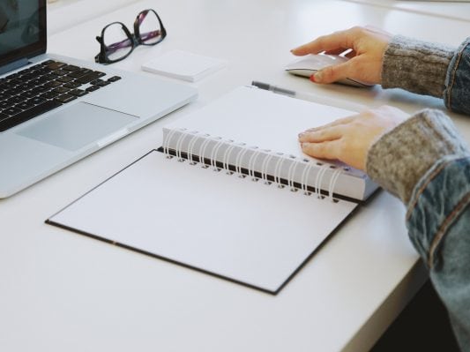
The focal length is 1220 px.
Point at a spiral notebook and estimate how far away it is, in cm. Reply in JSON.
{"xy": [227, 192], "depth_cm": 106.7}
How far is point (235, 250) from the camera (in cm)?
98.6
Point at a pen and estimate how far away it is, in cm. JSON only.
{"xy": [310, 97], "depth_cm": 122.7}
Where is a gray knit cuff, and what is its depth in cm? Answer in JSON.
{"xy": [413, 151], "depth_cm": 100.0}
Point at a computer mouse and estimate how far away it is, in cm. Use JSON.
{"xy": [318, 64], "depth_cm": 131.0}
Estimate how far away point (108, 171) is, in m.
1.113
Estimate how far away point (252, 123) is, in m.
1.144
